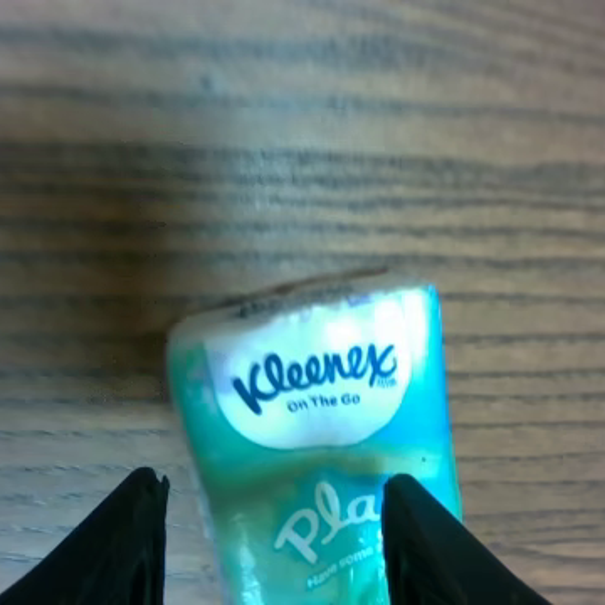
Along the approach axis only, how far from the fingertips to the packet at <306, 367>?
2.3 cm.
